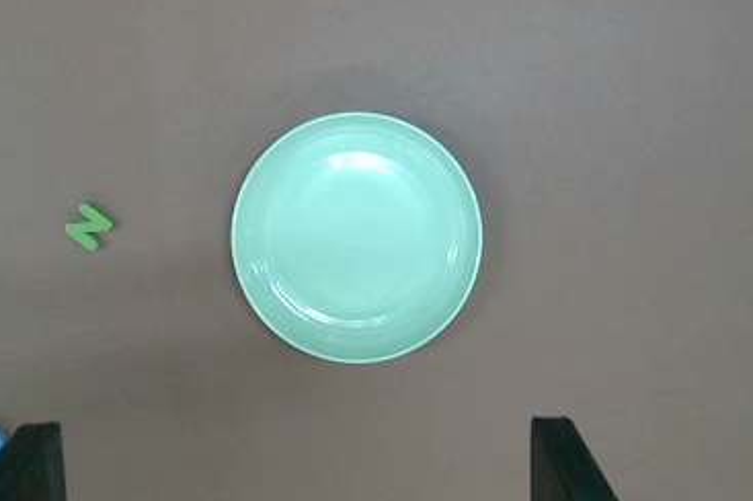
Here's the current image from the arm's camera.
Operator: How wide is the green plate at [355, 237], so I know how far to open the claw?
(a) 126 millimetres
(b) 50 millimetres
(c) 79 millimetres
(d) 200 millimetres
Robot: d
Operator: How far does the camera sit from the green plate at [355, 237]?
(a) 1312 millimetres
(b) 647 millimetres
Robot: b
